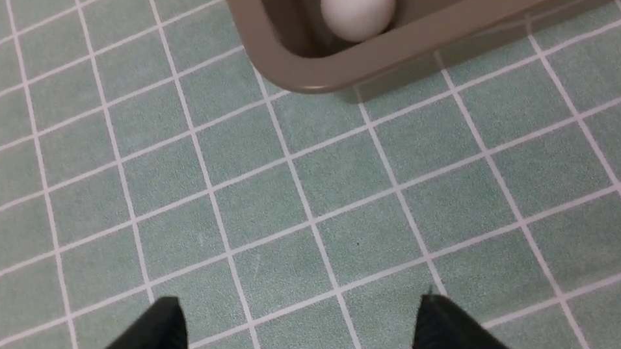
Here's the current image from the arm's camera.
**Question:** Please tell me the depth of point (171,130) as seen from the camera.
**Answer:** Close to 340 millimetres.

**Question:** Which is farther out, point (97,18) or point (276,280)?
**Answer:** Point (97,18) is more distant.

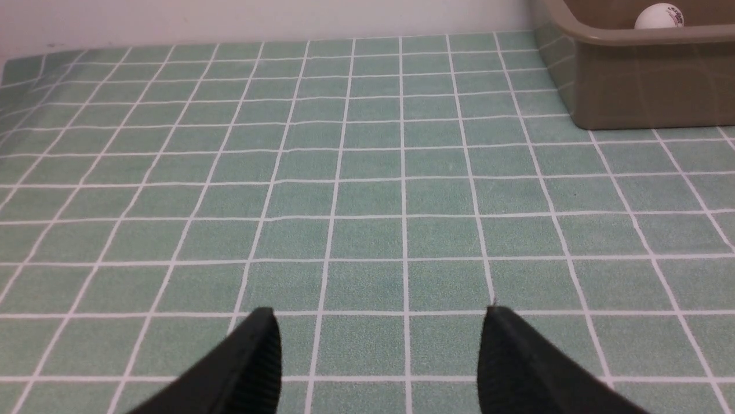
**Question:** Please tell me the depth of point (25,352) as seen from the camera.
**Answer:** Close to 273 millimetres.

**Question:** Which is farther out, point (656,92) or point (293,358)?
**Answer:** Point (656,92) is more distant.

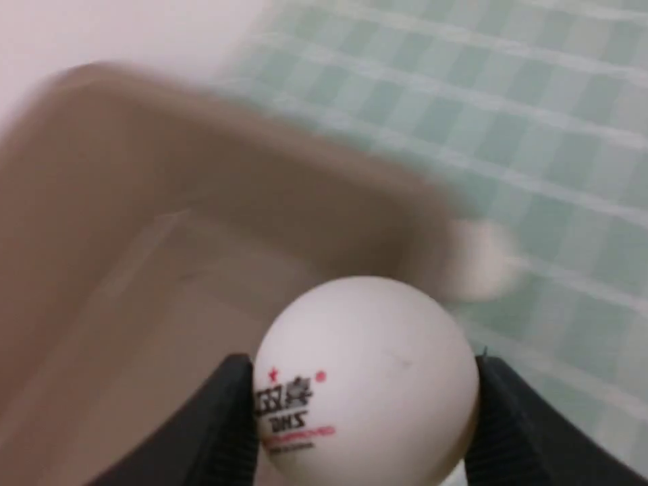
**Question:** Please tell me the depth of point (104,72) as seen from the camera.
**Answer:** Close to 285 millimetres.

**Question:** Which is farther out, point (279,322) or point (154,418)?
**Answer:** Point (154,418) is more distant.

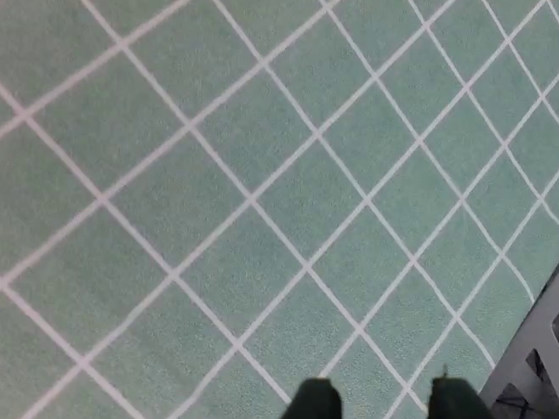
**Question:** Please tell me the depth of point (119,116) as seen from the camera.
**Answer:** Close to 297 millimetres.

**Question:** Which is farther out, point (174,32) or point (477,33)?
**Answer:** Point (477,33) is more distant.

